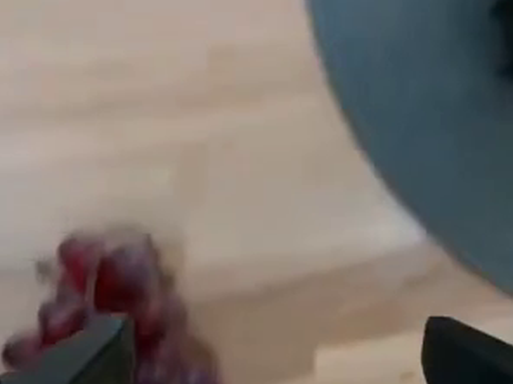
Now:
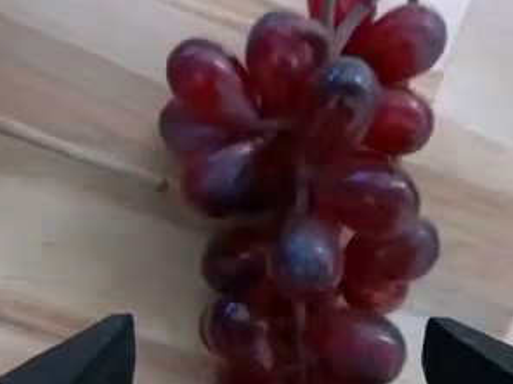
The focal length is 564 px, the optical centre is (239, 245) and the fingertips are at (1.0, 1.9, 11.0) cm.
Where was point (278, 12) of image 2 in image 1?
[47, 304]
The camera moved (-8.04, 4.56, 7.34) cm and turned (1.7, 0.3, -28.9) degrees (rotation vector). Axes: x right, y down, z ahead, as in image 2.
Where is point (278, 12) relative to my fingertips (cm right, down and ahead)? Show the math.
Same point in image 1: (47, 304)
Lens distortion: small
With the camera's turn undone = (47, 304) rotated by (-1.7, -0.3, 28.9) degrees = (35, 219)
Disparity in x = 35 - 278 = -243 px
Pixels from centre = 35 - 239 = -204 px
Depth = (focal length × move right - pixels from centre × move ahead) / disparity = (564 × (-8.04) - (-204) × 7.34) / (-243) = (-4534.56 - (-1497.36)) / (-243) = -3037.2 / (-243) = 12.5 cm
Right of the camera = (x - centre x) × depth / focal length = (278 - 239) × 12.5 / 564 = 0.9 cm
Down from the camera = (y - centre y) × depth / focal length = (12 - 245) × 12.5 / 564 = -5.2 cm
From the fingertips = (right, down, depth) - fingertips = (0.9, -5.2, 12.5) - (1.0, 1.9, 11.0) = (-0.1, -7.1, 1.5) cm
Between the fingers? no
